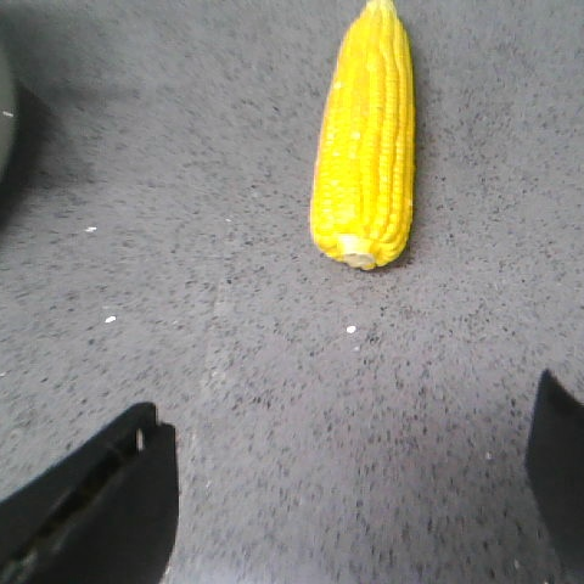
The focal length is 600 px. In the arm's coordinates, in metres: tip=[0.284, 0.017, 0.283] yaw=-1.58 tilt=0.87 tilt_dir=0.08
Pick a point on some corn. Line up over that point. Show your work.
Corn: pixel (365, 139)
Spot straight below the gripper: (390, 537)
Gap right in the picture ≈ -0.001 m
Gap up in the picture ≈ 0.178 m
Picture right, in the arm's axes = (cos(yaw), sin(yaw)) = (cos(-1.58), sin(-1.58)) = (-0.009, -1.000)
Picture up, in the arm's axes = (-sin(yaw), cos(yaw)) = (1.000, -0.009)
Move = gap right × picture right + gap up × picture up = -0.001 × (-0.009, -1.000) + 0.178 × (1.000, -0.009) = (0.178, -0.001) m
Target = tip + move = (0.284, 0.017) + (0.178, -0.001) = (0.462, 0.016) m
Length of the move = √(0.178² + (-0.001)²) = 0.178 m
Already lined up (within 0.02 m)? 0.178 ≥ 0.02, so no
